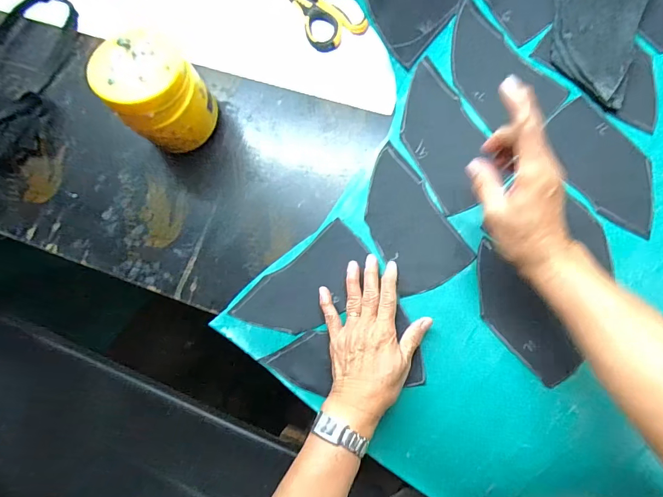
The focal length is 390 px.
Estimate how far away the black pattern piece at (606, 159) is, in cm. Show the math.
Opposite edges: (548, 121), (651, 224)
Actual span ≈ 16.6 cm
Apparent span = √((651 − 548)² + (224 − 121)²) = 146 px
Depth = focal length × actual span / apparent span = 390 × 16.6 / 146 = 44.3 cm
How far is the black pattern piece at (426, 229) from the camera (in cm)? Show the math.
Opposite edges: (382, 149), (466, 266)
Actual span ≈ 16.8 cm
Apparent span = √((466 − 382)² + (266 − 149)²) = 144 px
Depth = focal length × actual span / apparent span = 390 × 16.8 / 144 = 45.5 cm
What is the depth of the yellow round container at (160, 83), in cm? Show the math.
Opposite edges: (104, 40), (204, 143)
Actual span ≈ 15.5 cm
Apparent span = √((204 − 104)² + (143 − 40)²) = 144 px
Depth = focal length × actual span / apparent span = 390 × 15.5 / 144 = 42.0 cm
